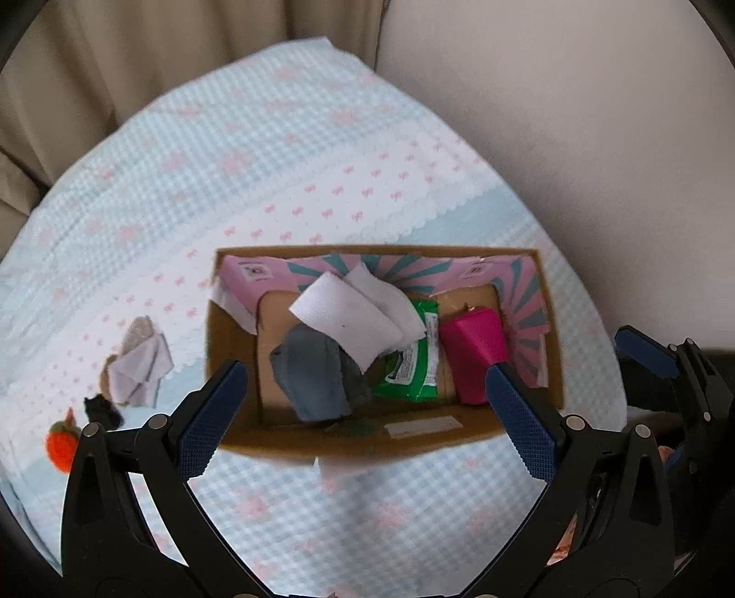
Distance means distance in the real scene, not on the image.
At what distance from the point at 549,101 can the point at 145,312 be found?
71.8cm

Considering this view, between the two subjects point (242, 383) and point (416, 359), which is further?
point (416, 359)

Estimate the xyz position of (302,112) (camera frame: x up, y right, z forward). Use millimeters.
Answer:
(314, -116, 433)

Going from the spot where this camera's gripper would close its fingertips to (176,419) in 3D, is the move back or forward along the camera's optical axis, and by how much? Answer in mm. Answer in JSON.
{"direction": "back", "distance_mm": 65}

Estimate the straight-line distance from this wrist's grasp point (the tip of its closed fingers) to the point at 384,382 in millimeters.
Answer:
159

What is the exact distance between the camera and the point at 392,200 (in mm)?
397

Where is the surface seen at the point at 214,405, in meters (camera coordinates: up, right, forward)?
(-0.041, -0.052, 0.081)

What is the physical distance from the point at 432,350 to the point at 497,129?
48.2 cm

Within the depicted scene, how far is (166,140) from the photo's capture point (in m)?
0.376

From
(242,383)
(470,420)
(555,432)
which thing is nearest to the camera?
(555,432)

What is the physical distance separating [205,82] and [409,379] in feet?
2.136

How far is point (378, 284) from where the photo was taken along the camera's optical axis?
0.263 metres

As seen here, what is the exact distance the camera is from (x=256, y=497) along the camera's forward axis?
0.817 feet

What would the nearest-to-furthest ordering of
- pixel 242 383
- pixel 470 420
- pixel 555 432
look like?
pixel 555 432 < pixel 242 383 < pixel 470 420

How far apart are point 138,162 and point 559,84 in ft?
2.478

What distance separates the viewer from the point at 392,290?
0.865 ft

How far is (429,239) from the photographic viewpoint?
38.1 cm

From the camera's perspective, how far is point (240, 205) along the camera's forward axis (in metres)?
0.367

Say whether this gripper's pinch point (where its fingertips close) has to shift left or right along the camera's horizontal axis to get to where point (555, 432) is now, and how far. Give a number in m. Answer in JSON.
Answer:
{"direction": "right", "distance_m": 0.056}

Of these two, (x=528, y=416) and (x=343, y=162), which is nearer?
(x=528, y=416)

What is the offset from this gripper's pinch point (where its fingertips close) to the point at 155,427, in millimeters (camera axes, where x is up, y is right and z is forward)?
(-8, -64, -70)

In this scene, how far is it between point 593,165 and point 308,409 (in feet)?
1.824

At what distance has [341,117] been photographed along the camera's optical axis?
0.438 meters

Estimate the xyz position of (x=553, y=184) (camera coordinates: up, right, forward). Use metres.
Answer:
(0.199, 0.364, 0.440)

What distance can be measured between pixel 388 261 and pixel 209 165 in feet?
1.150

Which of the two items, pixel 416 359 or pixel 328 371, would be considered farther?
pixel 416 359

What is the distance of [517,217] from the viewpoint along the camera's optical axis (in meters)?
0.414
